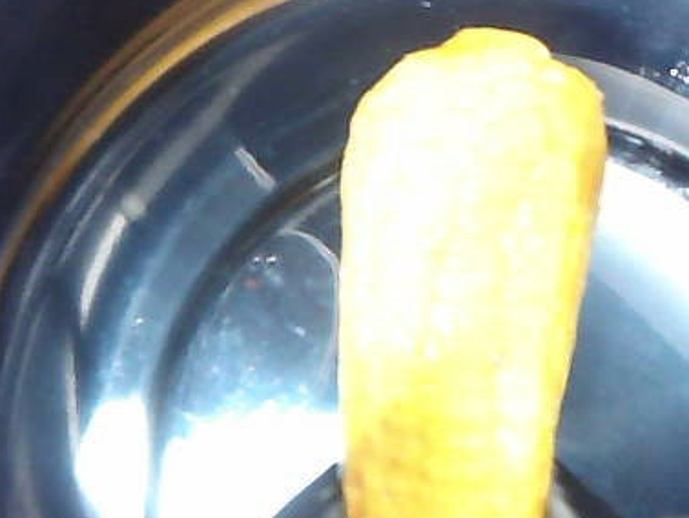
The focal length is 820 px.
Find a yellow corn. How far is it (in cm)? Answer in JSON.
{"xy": [473, 170], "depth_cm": 10.7}
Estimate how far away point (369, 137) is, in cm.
11.1
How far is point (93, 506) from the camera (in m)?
0.15
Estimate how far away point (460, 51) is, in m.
0.11
